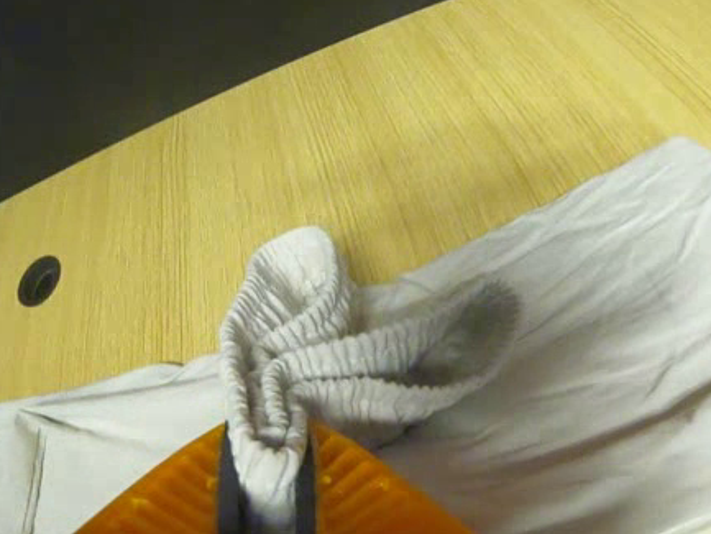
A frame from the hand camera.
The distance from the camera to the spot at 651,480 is 0.179 metres.
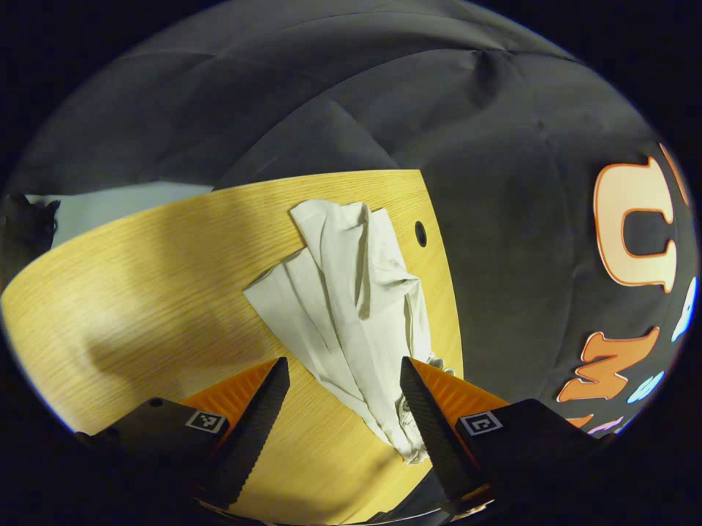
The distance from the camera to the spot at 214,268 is 0.155 metres.
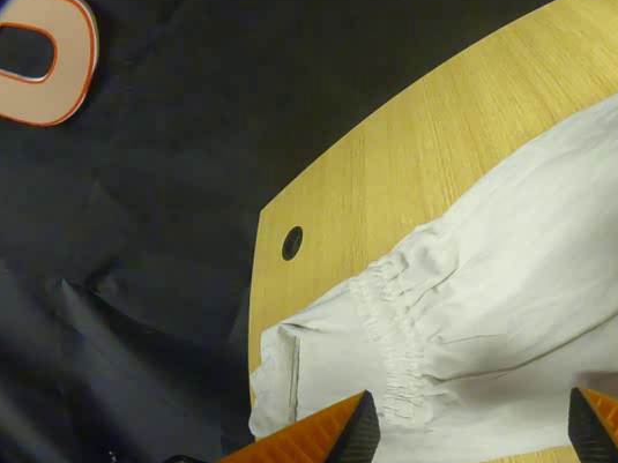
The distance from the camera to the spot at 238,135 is 0.543 metres.
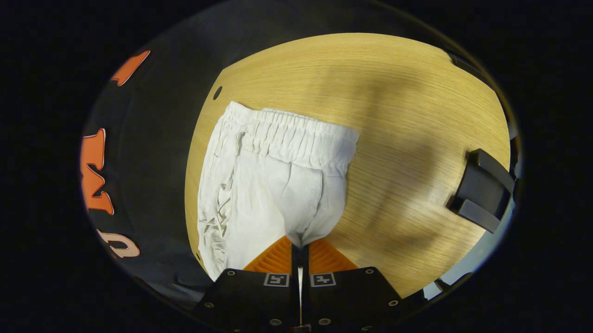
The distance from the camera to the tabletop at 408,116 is 0.091 metres.
